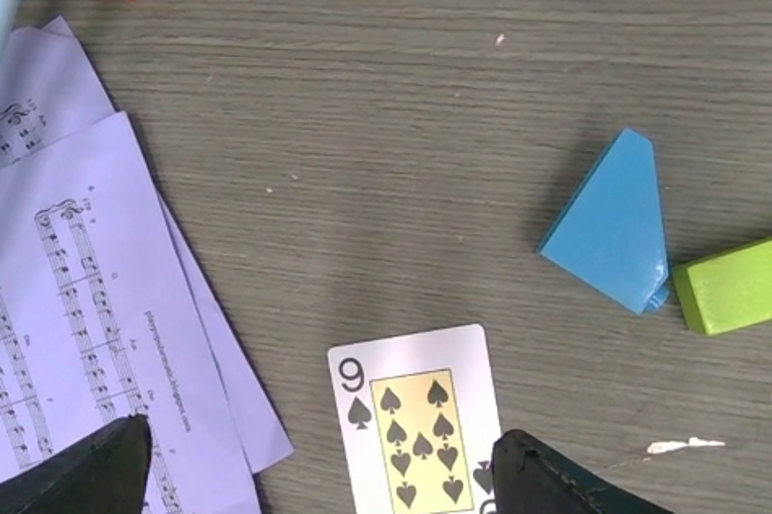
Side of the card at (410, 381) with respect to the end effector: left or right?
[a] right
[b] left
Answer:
a
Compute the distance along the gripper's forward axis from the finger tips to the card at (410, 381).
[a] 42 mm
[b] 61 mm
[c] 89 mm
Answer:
c
